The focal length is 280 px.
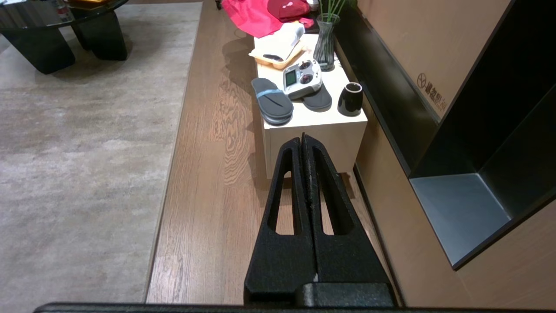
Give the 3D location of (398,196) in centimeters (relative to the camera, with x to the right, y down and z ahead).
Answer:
(42.1, 15.2, 96.1)

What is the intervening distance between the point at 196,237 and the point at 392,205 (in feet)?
2.551

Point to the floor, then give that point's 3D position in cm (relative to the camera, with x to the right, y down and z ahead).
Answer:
(204,208), at (-31.9, 24.5, 123.4)

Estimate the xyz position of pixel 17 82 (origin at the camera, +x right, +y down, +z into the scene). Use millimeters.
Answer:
(-1727, -465, 1854)

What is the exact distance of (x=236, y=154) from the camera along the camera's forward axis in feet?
4.765

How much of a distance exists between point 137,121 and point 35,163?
0.524 meters

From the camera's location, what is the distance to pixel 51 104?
1.704 m

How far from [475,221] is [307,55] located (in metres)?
0.954

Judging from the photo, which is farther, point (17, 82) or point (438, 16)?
point (17, 82)

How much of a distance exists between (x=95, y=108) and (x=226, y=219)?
115.4 centimetres

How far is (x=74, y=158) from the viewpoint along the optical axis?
142.1 centimetres

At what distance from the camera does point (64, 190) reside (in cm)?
129.0

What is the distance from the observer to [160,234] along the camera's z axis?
1151 mm

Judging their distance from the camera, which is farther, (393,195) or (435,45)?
(393,195)

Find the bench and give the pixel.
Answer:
(312, 130)

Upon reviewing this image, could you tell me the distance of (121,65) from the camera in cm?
200.9

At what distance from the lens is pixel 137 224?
1.172 m

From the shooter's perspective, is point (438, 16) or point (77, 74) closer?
point (438, 16)

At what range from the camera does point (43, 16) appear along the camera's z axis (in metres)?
1.588
